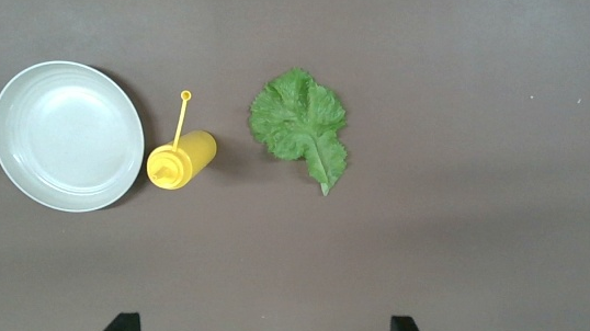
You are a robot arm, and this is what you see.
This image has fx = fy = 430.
Compared to the yellow plastic squeeze bottle, does the lettuce leaf lie to the left or the right in this wrist-camera image? Answer: Right.
Is the lettuce leaf narrow enough to fit between fingers with a 300 mm opening? (Y/N) Answer: Y.
